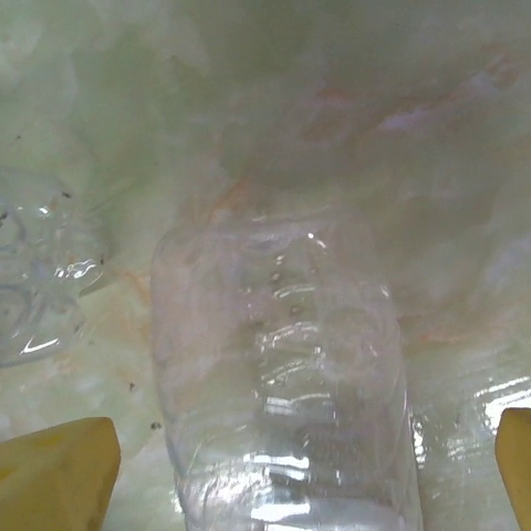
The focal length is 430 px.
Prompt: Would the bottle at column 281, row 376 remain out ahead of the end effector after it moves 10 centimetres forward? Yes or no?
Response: no

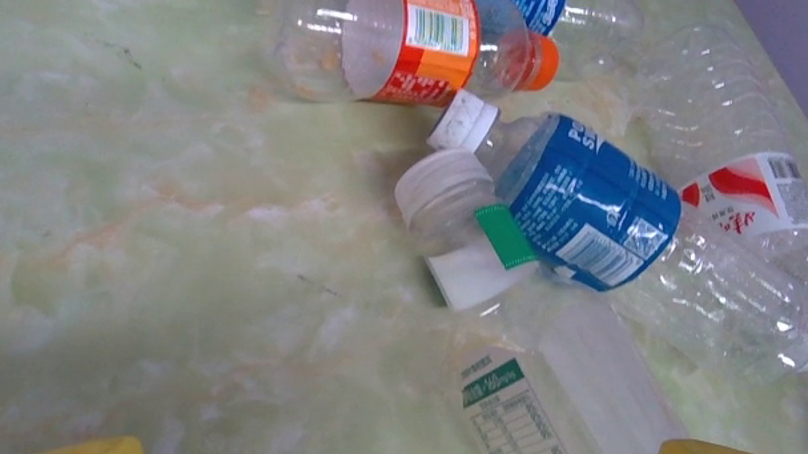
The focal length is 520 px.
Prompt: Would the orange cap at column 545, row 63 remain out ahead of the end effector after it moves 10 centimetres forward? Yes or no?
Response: yes

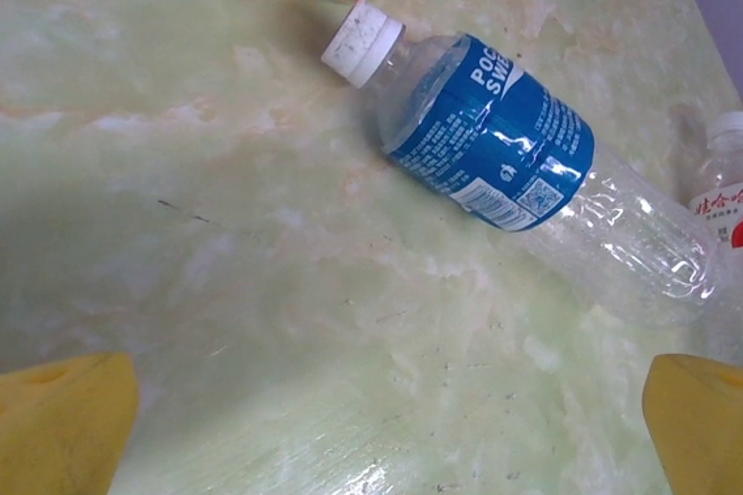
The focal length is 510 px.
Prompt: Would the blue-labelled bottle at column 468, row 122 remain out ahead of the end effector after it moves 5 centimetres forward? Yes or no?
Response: yes

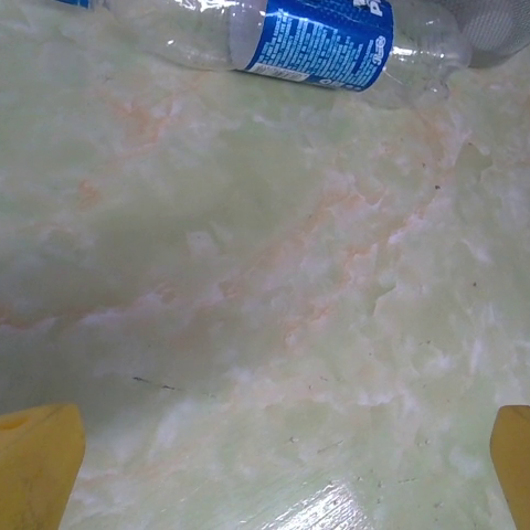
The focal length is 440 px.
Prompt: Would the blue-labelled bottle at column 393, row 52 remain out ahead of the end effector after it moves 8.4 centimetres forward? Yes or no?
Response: yes

